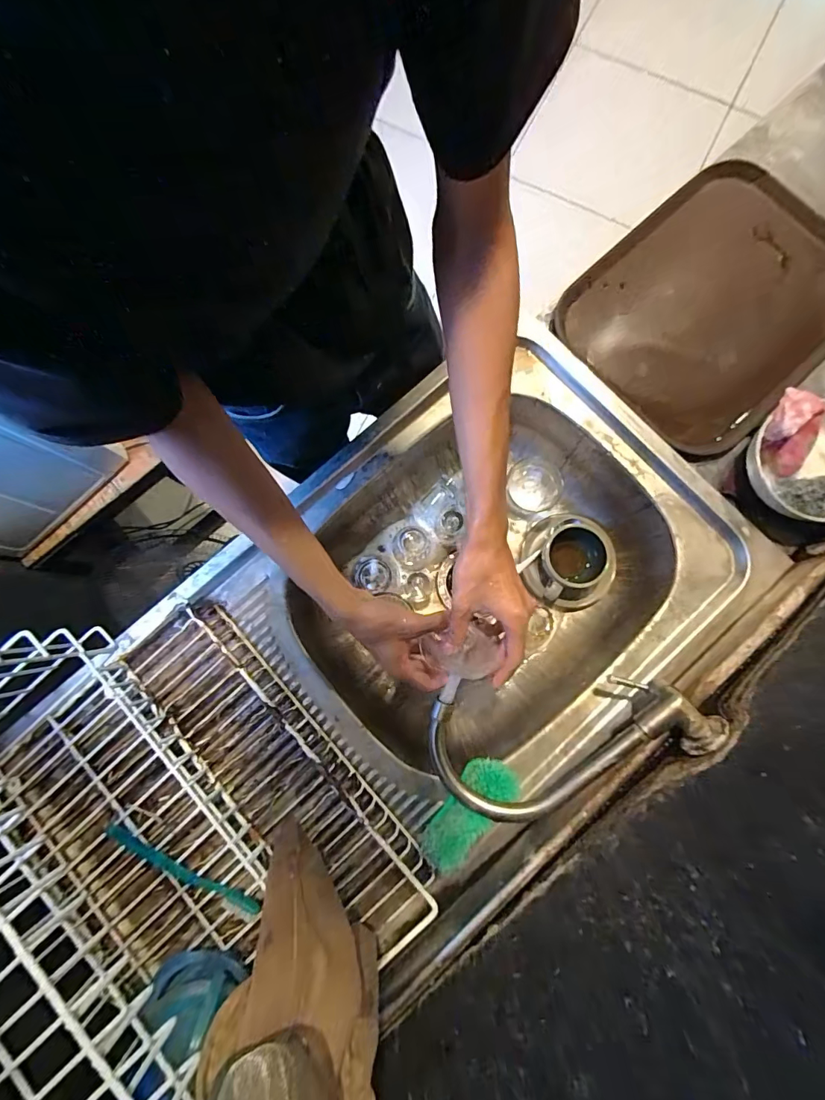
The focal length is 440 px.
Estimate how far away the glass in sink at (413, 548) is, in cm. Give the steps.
Opposite edges: (413, 526), (413, 571)
Actual size ≈ 6.6 cm
Apparent size = 571 - 526 = 45 px
Distance = focal length · actual size / apparent size = 440 · 6.6 / 45 = 64.5 cm
